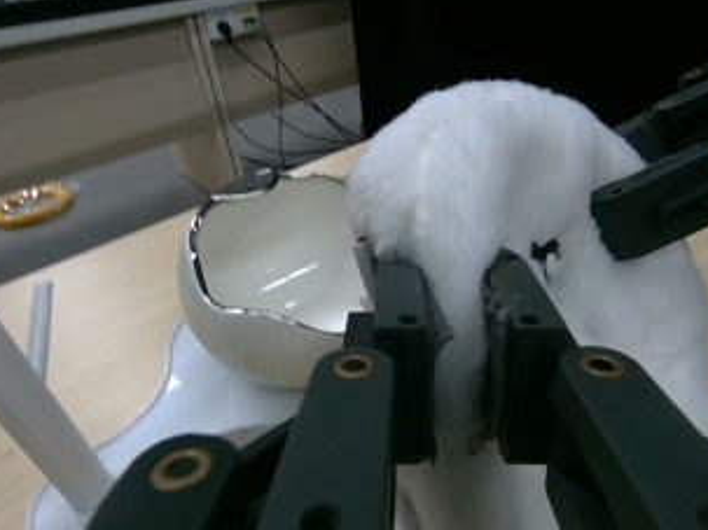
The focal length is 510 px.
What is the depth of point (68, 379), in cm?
33.5
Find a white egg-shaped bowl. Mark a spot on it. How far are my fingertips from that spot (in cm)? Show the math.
Where the fingertips would meet: pixel (449, 283), depth ≈ 11.4 cm
White egg-shaped bowl: pixel (255, 225), depth ≈ 30.2 cm
Ahead = object depth - fingertip depth = 30.2 - 11.4 = 18.8 cm
Right of the fingertips ≈ -9.9 cm
Down from the fingertips ≈ -2.2 cm
Total distance = sqrt(ahead^2 + right^2 + down^2) = sqrt(18.8^2 + (-9.9)^2 + (-2.2)^2) = 21.4 cm
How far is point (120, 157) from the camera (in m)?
1.467
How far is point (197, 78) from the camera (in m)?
1.514
